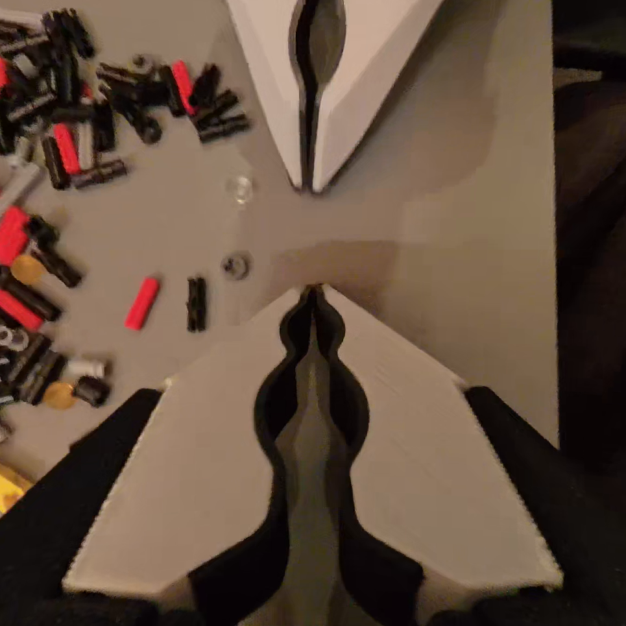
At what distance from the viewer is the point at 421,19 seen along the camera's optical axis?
129 mm

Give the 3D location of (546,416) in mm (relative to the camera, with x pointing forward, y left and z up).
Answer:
(149, -68, -31)

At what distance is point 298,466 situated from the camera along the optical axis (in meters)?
0.15

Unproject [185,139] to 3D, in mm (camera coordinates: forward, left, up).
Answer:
(170, 40, 54)

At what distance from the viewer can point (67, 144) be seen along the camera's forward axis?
0.17 metres

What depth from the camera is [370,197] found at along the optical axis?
0.543 feet

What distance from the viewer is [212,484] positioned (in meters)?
0.08

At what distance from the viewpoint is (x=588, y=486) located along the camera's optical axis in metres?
0.07

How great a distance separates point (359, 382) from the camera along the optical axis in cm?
9.8

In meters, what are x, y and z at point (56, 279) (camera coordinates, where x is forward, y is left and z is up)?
(0.160, 0.077, 0.009)

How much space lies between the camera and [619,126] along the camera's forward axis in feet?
0.83

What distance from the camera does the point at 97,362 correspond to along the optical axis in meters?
0.15
